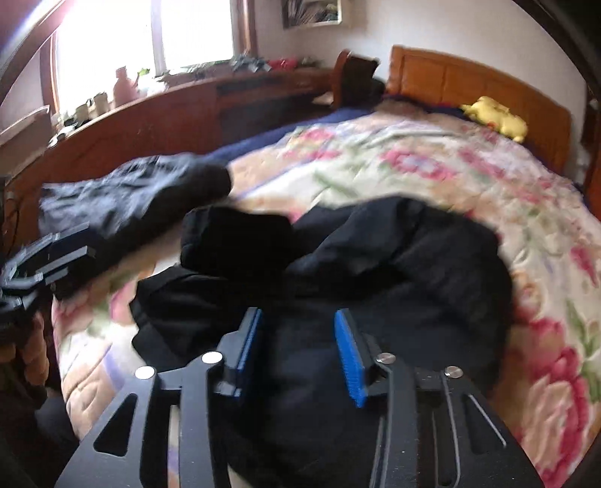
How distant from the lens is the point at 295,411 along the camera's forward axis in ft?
0.321

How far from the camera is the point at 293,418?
9.5 cm

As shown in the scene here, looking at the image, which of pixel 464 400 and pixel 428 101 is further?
pixel 428 101

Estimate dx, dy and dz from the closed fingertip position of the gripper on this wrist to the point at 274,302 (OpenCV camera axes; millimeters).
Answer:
(-17, -9, 26)

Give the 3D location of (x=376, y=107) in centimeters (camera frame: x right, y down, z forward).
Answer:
(44.2, -86.6, 106.1)

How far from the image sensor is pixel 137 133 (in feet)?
2.292

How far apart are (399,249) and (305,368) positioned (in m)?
0.108

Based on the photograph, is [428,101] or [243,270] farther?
[428,101]

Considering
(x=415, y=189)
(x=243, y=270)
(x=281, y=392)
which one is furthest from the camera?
(x=415, y=189)

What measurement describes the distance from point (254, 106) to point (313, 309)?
4.703 ft

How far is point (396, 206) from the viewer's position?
0.183 metres

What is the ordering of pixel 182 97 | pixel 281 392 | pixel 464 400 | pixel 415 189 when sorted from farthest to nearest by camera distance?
pixel 182 97
pixel 415 189
pixel 281 392
pixel 464 400

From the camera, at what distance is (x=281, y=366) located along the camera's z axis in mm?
120

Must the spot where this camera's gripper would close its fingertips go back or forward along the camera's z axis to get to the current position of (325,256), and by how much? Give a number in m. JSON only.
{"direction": "forward", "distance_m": 0.034}

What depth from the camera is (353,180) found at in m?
0.378

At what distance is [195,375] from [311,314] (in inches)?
3.73

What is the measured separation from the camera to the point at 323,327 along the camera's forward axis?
140mm

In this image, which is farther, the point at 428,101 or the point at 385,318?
the point at 428,101

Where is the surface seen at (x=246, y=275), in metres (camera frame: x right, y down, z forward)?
(-0.036, 0.010, 0.160)

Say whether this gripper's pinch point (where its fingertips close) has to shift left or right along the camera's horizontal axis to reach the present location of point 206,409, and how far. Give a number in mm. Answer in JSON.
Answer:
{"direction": "left", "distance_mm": 26}

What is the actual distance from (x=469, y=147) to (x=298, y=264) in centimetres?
88.8

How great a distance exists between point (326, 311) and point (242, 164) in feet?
1.318

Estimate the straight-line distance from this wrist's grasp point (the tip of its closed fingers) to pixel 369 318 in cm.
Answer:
4.7

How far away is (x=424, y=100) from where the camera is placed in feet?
3.490

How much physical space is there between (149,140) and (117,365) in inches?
39.56

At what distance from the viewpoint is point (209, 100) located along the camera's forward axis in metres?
0.928

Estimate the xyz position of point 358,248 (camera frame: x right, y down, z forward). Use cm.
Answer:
(4.4, -0.9, 16.7)
